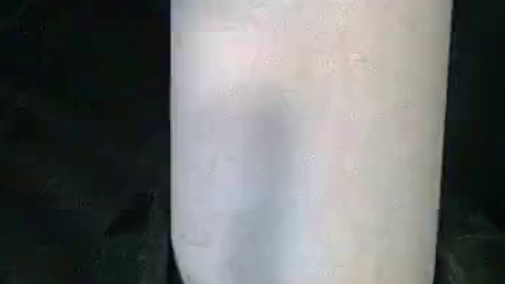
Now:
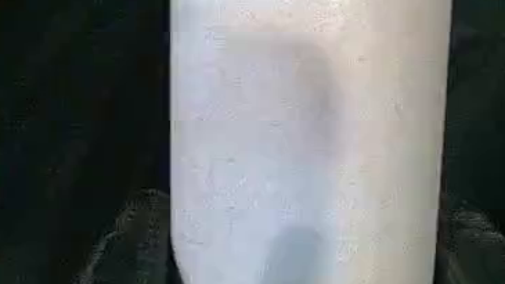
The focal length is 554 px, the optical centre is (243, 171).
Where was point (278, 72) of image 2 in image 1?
moved
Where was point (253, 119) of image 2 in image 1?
moved
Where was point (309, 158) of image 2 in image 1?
moved
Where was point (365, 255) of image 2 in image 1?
moved
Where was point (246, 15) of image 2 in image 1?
moved
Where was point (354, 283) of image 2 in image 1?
moved
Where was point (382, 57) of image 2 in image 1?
moved
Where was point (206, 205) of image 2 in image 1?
moved
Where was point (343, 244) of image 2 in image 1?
moved
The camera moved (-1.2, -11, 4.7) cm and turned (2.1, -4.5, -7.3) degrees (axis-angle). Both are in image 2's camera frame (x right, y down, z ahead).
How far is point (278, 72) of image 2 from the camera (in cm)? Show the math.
Same point in image 1: it moved, so can't triangulate
Depth by eye ≈ 7.5 cm
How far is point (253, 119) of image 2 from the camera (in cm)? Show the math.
Same point in image 1: it moved, so can't triangulate
Depth by eye ≈ 7.7 cm
